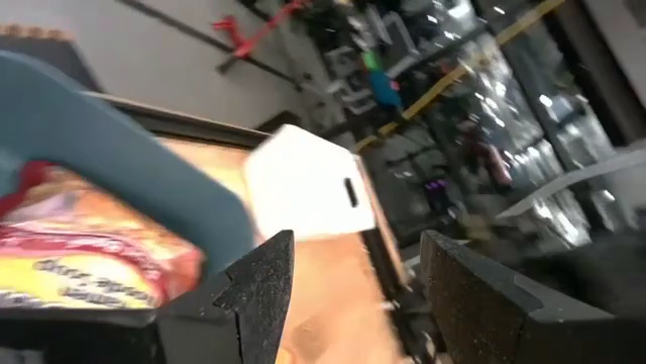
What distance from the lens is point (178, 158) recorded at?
0.239 metres

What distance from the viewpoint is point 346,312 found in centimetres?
51.0

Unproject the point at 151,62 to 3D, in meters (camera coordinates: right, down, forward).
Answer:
(-0.819, -0.579, 1.525)

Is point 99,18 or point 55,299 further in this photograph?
point 99,18

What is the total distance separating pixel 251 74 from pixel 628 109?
2.902 metres

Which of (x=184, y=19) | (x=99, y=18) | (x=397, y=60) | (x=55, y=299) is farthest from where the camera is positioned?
(x=397, y=60)

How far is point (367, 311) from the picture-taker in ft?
1.865

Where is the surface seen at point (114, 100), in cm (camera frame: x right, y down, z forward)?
(-19.0, -7.6, 29.1)

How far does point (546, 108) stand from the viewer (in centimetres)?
290.8

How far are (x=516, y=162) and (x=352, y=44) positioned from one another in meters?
2.057

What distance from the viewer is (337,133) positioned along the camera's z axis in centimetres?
232.6

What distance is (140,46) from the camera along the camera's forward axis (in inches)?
59.21

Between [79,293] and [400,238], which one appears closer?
[79,293]

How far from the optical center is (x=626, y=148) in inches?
102.61

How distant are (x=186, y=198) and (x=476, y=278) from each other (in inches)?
9.66

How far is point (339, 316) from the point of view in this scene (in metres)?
0.488

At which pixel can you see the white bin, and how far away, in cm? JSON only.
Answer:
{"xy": [308, 192], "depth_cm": 38.4}

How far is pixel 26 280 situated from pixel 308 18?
3.733 m
